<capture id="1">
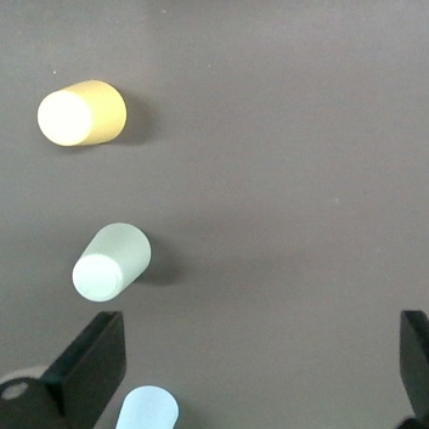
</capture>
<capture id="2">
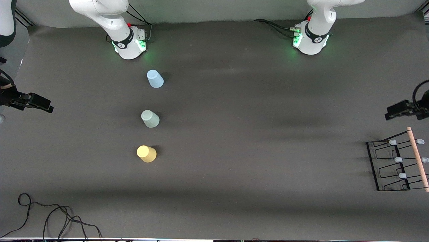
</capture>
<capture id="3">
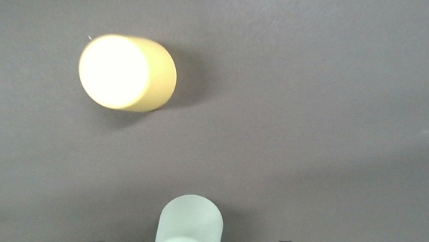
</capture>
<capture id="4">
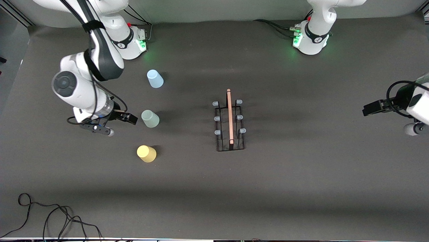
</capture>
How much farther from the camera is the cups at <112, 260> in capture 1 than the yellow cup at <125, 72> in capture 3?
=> 27.7 centimetres.
